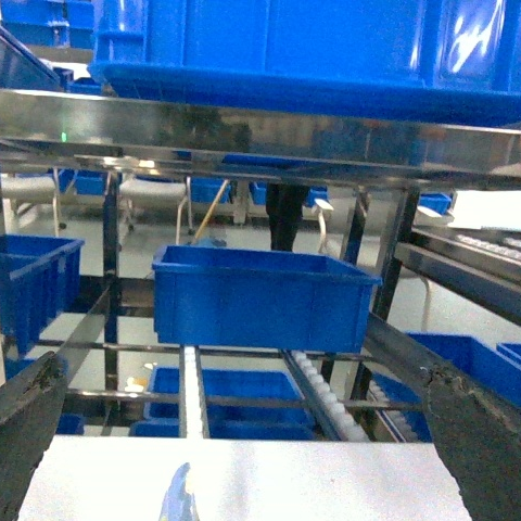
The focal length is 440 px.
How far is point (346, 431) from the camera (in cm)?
61.5
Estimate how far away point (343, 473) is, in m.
0.46
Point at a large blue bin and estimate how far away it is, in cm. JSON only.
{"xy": [218, 295], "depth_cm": 86.8}
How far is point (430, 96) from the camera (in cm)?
34.7
